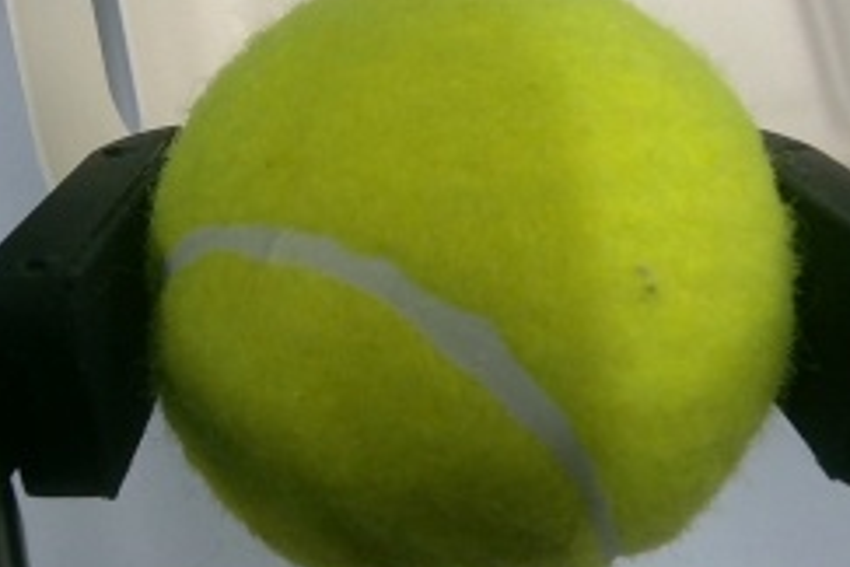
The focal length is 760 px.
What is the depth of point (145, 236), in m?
0.09
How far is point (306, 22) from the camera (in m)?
0.08
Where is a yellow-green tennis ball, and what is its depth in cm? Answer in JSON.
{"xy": [470, 236], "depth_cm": 6.4}
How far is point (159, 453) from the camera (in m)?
0.27
